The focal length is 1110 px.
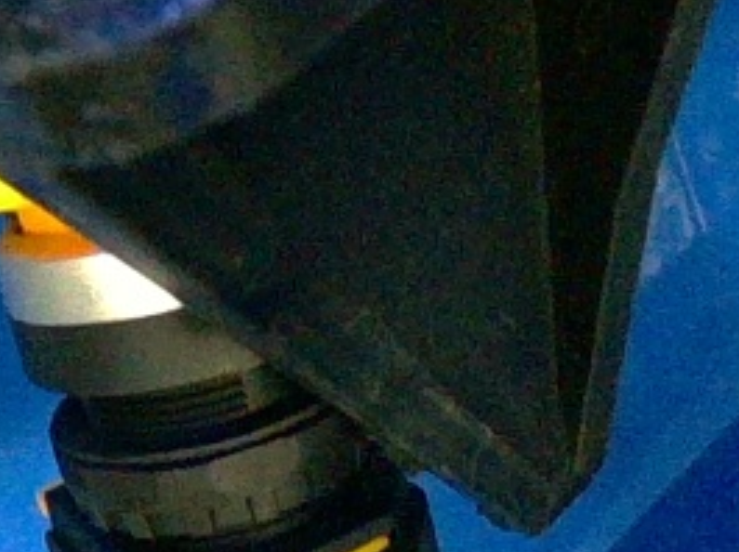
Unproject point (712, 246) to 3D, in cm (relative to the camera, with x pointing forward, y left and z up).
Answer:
(50.0, -14.4, 1.2)

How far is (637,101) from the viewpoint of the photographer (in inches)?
3.35

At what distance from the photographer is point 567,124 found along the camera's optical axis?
0.289ft

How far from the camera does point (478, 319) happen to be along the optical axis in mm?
90

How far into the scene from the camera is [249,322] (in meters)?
0.074

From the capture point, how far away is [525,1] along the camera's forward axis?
0.084m

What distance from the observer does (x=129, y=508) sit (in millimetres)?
100

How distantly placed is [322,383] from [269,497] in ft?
0.073

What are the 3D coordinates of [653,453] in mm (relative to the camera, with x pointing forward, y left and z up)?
(494, -119, -76)

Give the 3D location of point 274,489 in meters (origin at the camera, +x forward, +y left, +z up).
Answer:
(0.099, 0.009, -0.019)

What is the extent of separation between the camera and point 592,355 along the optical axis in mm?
99

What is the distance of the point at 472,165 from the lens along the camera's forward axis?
0.084 metres

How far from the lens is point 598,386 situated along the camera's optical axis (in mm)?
101
